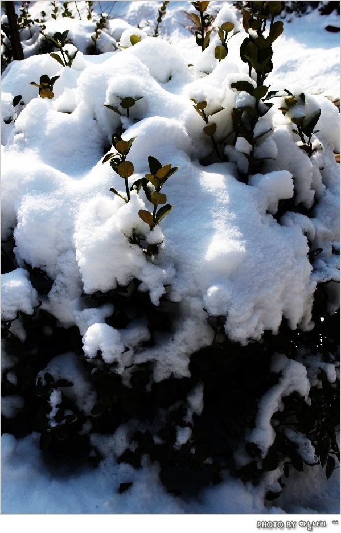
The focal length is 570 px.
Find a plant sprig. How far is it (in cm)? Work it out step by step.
Position in the image: (122, 164)
Edge pixels: (116, 133), (128, 201)
Apparent size = sqrt((128 - 116)^2 + (201 - 133)^2) = 69 px
True size ≈ 11.5 cm
Distance = focal length * true size / apparent size = 570 * 11.5 / 69 = 95.0 cm
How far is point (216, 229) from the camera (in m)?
1.018
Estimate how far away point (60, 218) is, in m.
1.057
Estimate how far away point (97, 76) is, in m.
1.190
